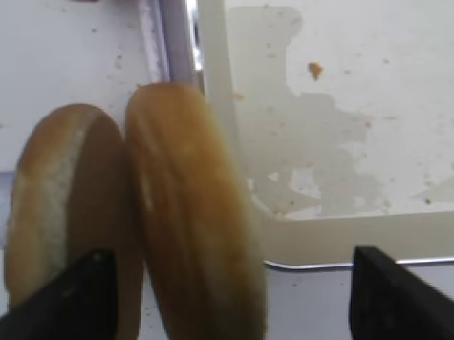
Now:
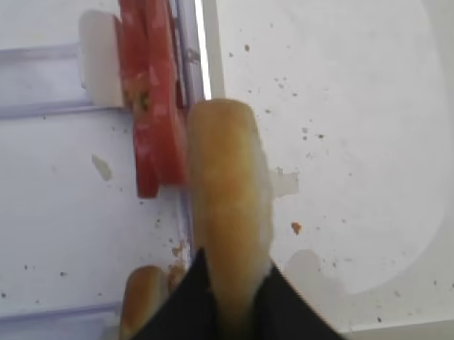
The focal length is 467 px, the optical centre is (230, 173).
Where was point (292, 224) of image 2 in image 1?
[310, 66]
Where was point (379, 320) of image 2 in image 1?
[428, 202]
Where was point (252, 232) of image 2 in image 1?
moved
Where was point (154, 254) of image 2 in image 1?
[116, 104]
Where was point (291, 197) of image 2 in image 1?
[309, 22]
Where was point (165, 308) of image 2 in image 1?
on the gripper
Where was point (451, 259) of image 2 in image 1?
out of view
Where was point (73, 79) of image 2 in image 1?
out of view
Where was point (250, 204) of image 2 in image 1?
moved
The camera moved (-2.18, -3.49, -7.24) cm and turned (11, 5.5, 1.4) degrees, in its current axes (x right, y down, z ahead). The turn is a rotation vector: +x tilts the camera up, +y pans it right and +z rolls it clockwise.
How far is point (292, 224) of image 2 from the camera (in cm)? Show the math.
Same point in image 1: (310, 66)
Lens distortion: small
Corrected for the turn = (310, 66) rotated by (-11, -5.5, -1.4) degrees = (261, 157)
Shift in y = 157 - 224 = -67 px
Pixels from centre = 157 - 173 = -16 px
Depth = (focal length × move down - pixels from centre × move ahead) / shift = (467 × (-3.49) - (-16) × (-7.24)) / (-67) = (-1629.83 - 115.84) / (-67) = -1745.67 / (-67) = 26.1 cm
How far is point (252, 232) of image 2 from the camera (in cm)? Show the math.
Same point in image 1: it moved, so can't triangulate
Depth by eye ≈ 9.8 cm
